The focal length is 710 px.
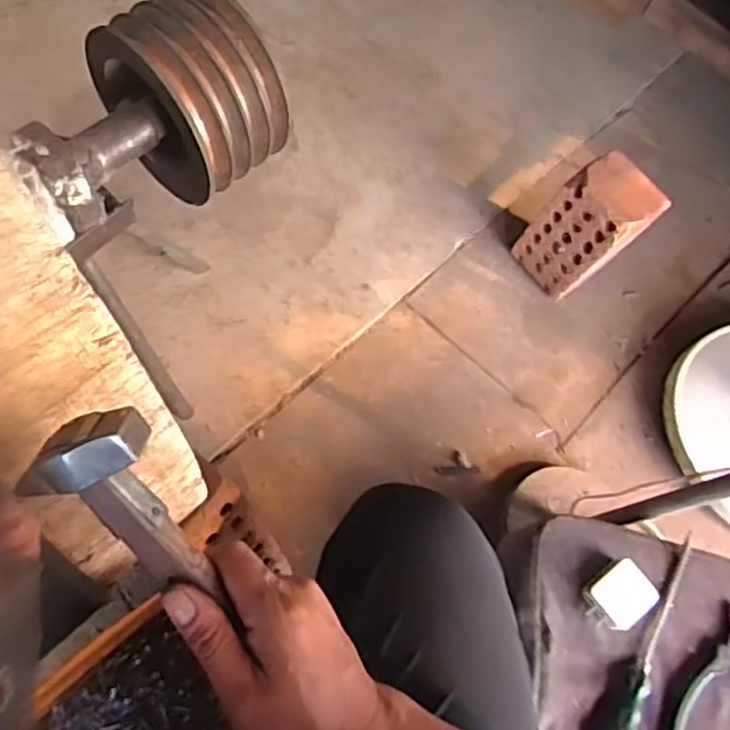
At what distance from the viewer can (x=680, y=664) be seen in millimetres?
740

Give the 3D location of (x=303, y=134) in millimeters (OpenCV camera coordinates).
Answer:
(-97, -363, 1089)

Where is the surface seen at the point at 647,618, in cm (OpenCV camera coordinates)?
(26.2, 23.6, 74.1)

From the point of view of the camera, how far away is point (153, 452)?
446 millimetres

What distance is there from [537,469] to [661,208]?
0.37 metres

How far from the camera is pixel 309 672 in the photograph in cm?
36.5

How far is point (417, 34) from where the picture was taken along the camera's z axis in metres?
1.24

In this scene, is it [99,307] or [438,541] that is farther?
[438,541]

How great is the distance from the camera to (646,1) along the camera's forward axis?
1.27 m

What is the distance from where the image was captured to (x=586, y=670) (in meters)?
0.71

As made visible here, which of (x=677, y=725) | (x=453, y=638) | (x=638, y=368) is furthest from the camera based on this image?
(x=638, y=368)

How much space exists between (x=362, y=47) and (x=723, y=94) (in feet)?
1.88

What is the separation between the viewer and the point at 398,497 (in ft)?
2.08

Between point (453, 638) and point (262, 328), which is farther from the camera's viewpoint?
point (262, 328)

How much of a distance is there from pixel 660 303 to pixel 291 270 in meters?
0.56

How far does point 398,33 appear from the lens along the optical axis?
1.26m

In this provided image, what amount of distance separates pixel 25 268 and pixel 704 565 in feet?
2.30

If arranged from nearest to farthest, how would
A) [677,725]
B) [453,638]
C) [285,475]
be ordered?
1. [453,638]
2. [677,725]
3. [285,475]

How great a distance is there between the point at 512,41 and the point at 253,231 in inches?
20.64

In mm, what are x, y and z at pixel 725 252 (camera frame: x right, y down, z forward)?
(555, -181, 1178)

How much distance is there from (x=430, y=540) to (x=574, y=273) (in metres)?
0.54

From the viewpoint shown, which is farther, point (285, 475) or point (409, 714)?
point (285, 475)

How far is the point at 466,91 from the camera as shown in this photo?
117.6cm
